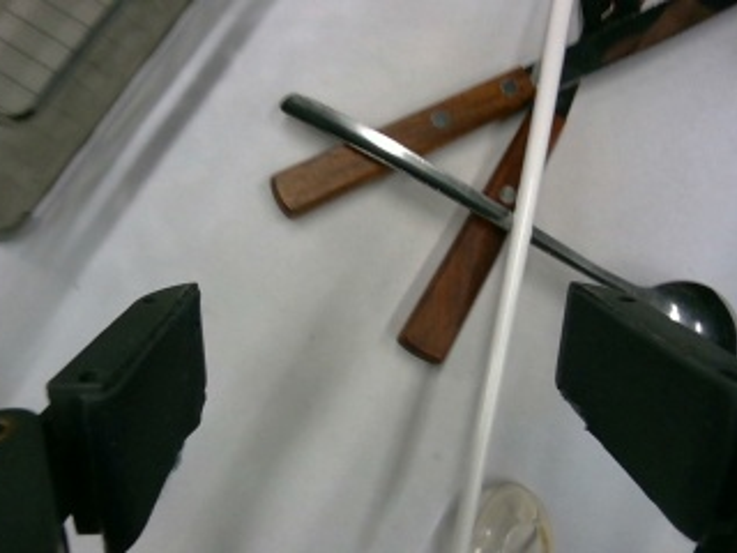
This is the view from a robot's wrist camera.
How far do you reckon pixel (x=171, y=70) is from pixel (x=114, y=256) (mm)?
About 71 millimeters apart.

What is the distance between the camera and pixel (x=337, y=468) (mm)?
The depth is 161 millimeters.

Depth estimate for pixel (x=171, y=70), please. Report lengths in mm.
Roughly 176 millimeters from the viewpoint.

